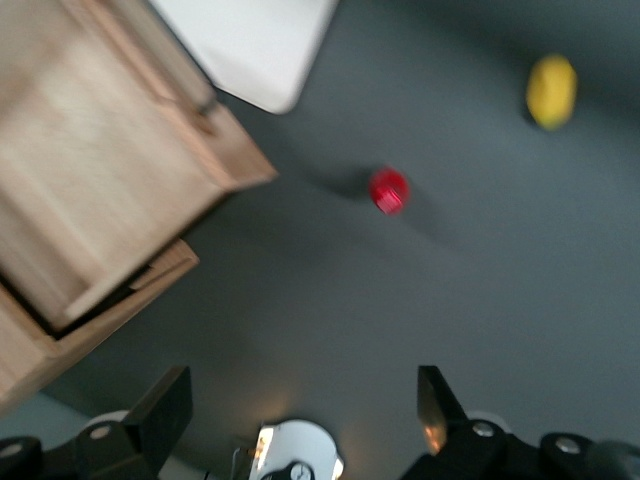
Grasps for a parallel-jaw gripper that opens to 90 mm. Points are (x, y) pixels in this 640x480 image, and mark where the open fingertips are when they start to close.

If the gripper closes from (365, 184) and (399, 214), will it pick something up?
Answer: Yes

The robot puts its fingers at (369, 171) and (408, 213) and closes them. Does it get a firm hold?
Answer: Yes

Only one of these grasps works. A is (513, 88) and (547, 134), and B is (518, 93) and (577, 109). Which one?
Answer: B

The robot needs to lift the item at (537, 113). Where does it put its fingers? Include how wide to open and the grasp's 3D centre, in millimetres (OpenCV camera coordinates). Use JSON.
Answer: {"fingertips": [[523, 94], [573, 92]], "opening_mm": 64, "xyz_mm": [307, -201, 524]}

